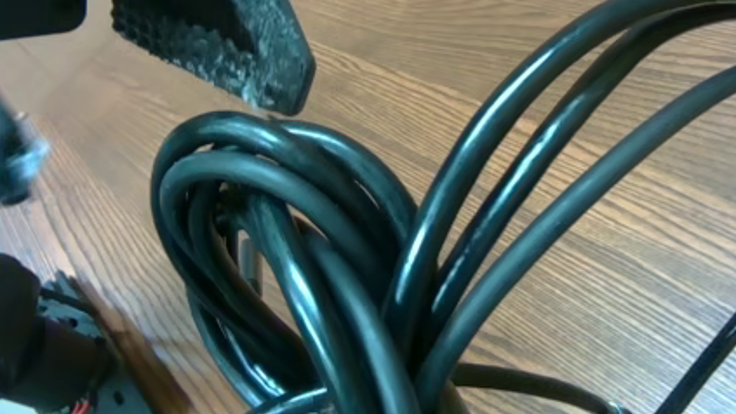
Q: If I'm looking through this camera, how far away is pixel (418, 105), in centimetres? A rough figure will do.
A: 53 centimetres
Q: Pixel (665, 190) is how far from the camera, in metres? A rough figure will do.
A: 0.38 metres
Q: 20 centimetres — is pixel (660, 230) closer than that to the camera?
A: no
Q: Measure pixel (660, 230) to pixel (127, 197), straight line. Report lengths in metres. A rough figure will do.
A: 0.55 metres
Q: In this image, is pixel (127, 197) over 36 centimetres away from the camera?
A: yes
